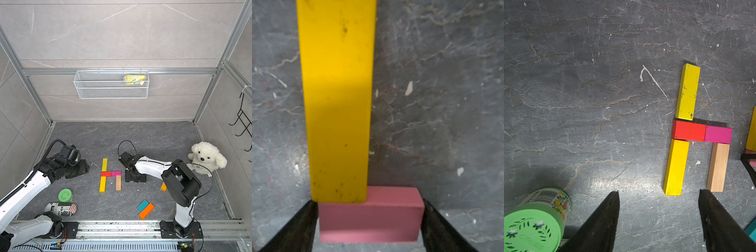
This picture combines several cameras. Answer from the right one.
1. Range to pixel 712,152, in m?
0.249 meters.
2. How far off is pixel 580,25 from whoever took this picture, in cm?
21.7 centimeters.
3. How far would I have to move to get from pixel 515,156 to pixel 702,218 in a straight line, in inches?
9.4 inches.
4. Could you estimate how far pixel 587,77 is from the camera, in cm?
22.4 centimeters.
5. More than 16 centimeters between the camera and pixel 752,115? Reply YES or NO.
YES.
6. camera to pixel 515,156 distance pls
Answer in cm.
22.5 centimeters.
